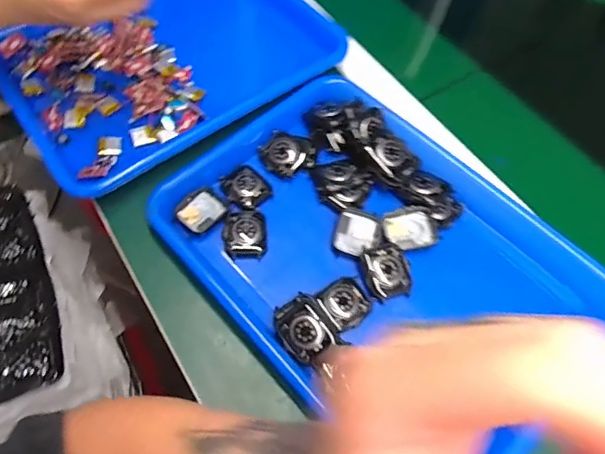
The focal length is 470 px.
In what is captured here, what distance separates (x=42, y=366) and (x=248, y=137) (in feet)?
0.988

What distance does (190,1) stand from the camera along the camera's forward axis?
0.593 metres

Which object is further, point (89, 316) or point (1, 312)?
point (89, 316)

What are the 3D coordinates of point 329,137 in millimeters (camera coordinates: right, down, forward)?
(24, -88, 464)

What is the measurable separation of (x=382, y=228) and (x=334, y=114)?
12.4 cm

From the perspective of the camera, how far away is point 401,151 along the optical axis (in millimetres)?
439

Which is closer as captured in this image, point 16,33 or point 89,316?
point 16,33

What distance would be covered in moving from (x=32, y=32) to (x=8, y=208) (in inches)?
8.13

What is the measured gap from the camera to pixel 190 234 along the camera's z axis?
406 millimetres

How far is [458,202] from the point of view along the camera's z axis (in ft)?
1.449

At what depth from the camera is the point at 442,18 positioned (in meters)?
0.939

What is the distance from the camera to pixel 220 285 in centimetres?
38.4

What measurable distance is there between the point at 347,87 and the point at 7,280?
408 millimetres

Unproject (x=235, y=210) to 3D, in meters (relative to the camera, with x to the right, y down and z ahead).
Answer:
(-0.061, -0.015, 0.419)

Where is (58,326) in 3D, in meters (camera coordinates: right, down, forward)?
(-0.250, 0.102, 0.456)

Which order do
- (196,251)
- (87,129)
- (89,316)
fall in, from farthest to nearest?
(89,316), (87,129), (196,251)

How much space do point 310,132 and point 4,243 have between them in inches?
14.31

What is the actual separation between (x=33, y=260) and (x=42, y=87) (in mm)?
188

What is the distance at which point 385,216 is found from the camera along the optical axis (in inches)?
17.01

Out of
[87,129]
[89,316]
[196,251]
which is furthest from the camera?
[89,316]

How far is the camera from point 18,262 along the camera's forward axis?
0.489 m

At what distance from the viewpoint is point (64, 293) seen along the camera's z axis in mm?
505
